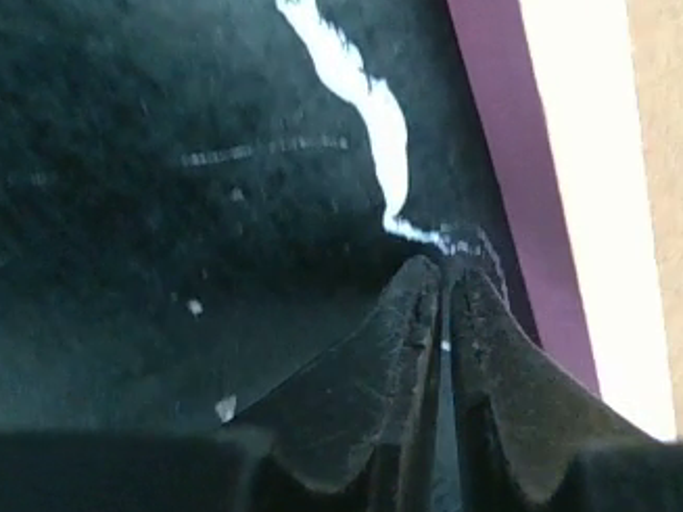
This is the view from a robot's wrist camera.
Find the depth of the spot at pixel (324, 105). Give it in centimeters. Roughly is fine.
12 centimeters.

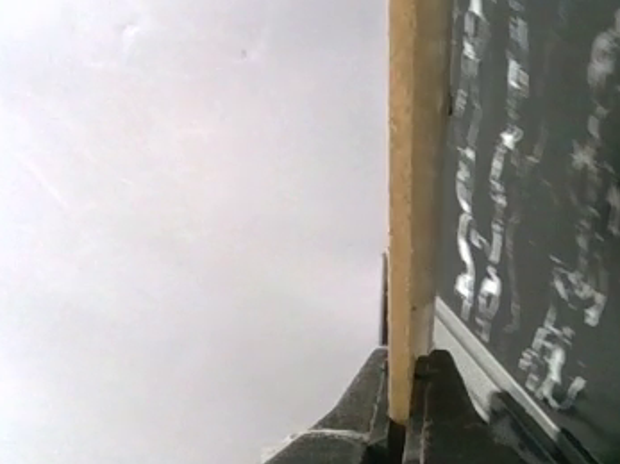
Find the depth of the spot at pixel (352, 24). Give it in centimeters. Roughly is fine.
60 centimeters.

